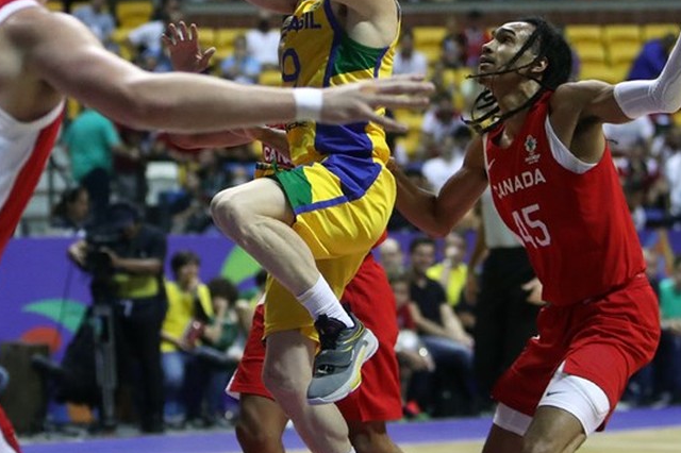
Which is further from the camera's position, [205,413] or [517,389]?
[205,413]

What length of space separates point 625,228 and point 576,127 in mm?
399

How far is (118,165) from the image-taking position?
17.7 m

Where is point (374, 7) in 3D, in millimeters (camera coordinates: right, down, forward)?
(119, -775, 6729)

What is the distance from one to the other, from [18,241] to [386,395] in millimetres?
8862

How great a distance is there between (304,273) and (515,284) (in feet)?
19.5

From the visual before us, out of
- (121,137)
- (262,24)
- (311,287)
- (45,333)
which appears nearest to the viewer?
(311,287)

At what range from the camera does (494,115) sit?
677 cm

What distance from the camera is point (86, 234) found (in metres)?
15.5

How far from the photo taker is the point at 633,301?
21.5 ft

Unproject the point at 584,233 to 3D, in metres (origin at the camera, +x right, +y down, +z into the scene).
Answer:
(0.83, 0.02, 6.52)

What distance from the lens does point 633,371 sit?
21.7 feet

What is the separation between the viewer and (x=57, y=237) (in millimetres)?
15947

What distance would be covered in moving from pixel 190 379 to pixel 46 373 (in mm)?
1419

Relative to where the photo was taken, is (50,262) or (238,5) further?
(238,5)

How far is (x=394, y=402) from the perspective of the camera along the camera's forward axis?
730 centimetres

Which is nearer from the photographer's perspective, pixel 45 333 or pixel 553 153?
pixel 553 153

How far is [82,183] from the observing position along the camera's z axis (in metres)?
16.9

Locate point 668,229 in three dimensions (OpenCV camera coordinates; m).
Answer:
(3.29, 0.02, 19.27)

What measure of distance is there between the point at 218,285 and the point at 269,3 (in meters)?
9.03

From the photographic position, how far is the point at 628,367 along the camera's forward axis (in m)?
6.42

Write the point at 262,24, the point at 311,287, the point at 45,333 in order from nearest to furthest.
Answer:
the point at 311,287 → the point at 45,333 → the point at 262,24

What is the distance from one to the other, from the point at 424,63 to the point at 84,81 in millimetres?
18291
